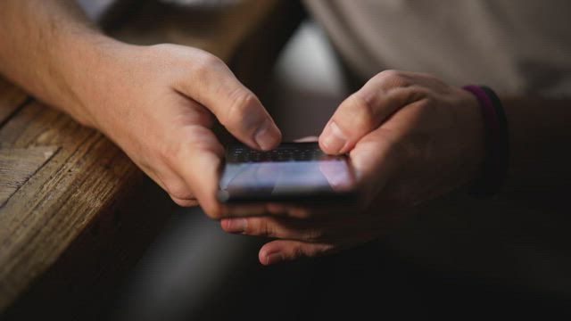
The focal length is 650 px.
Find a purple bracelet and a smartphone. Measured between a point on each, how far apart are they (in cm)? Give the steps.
Purple bracelet: at (491, 146), depth ≈ 40.0 cm
Smartphone: at (286, 175), depth ≈ 32.7 cm
Difference in the image plane ≈ 12.8 cm
Depth difference = 40.0 − 32.7 = 7.3 cm
Total distance = √(difference in the image plane² + depth difference²) = √(12.8² + 7.3²) = 14.7 cm
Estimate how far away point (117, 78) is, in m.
0.378
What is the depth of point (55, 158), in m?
0.363
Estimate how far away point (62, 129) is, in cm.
38.9
